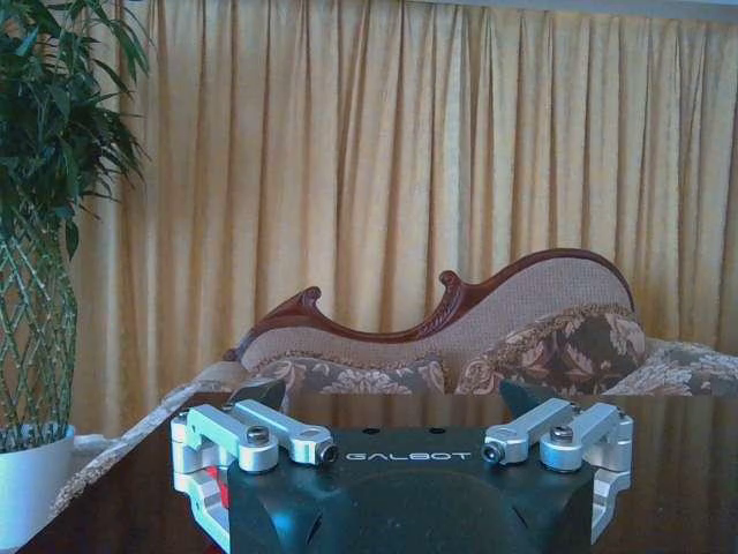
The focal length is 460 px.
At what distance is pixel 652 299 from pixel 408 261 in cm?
140.2

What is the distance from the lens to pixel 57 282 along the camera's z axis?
1.644 meters

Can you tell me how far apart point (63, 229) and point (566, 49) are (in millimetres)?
2593

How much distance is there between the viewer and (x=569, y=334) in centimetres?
163.4

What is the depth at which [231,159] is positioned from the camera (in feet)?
7.545

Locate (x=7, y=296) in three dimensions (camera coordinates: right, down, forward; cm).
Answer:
(-127.7, 4.7, 158.3)

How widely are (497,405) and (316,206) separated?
6.088 ft

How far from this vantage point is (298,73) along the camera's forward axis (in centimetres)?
231.2

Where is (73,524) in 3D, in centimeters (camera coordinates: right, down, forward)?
(-22.2, 18.0, 33.5)

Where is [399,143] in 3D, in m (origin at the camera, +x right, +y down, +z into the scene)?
(0.149, -0.726, 2.377)

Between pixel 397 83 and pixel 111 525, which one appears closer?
pixel 111 525

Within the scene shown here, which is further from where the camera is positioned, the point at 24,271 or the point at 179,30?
the point at 179,30

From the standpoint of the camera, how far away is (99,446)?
2.230 m

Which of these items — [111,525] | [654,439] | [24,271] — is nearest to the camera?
[111,525]

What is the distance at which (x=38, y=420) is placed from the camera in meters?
1.665

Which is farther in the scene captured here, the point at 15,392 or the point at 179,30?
the point at 179,30

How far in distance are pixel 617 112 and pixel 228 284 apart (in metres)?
2.279

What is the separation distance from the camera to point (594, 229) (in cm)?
248.1

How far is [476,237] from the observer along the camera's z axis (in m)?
2.447

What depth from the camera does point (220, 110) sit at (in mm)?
2282

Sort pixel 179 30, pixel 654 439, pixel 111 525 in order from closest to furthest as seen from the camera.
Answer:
1. pixel 111 525
2. pixel 654 439
3. pixel 179 30

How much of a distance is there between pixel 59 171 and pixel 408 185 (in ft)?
4.986

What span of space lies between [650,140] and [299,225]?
6.585ft
